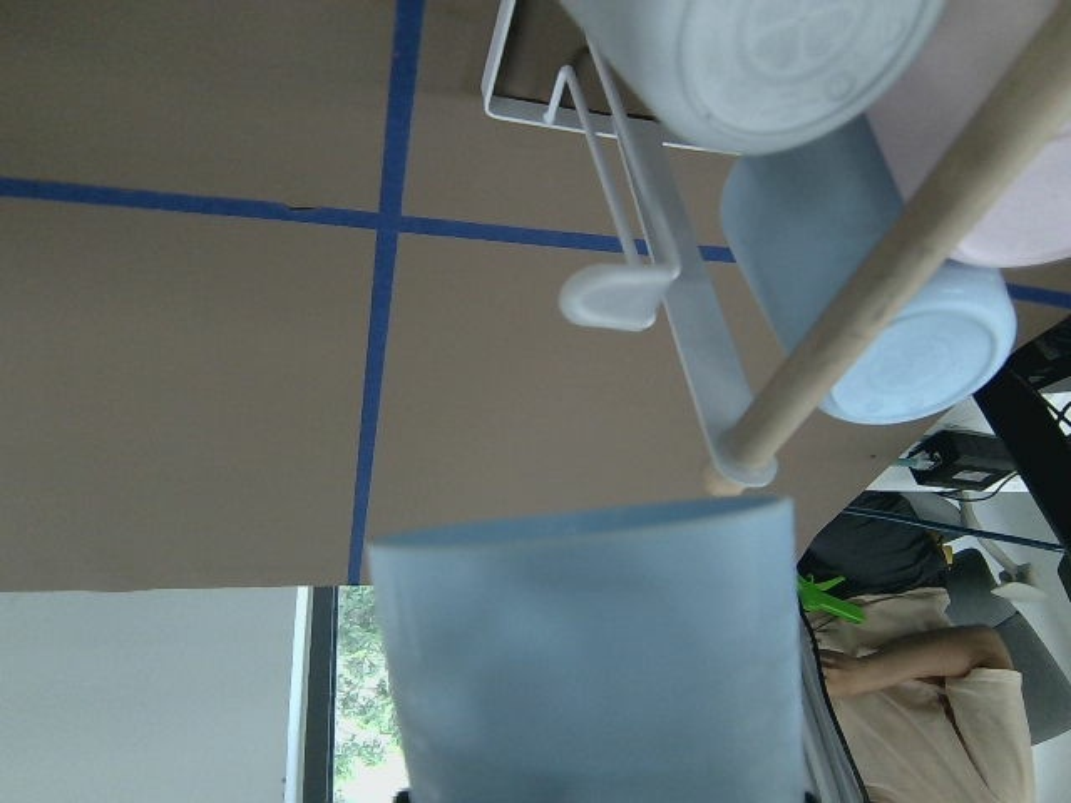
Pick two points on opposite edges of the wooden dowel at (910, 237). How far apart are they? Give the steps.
Real size ≈ 1.2 cm
Edges: (894, 225), (942, 261)
Apparent size = √((942 − 894)² + (261 − 225)²) = 60 px
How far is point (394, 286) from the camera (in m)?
0.385
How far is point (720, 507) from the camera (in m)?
0.103
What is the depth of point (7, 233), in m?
0.332
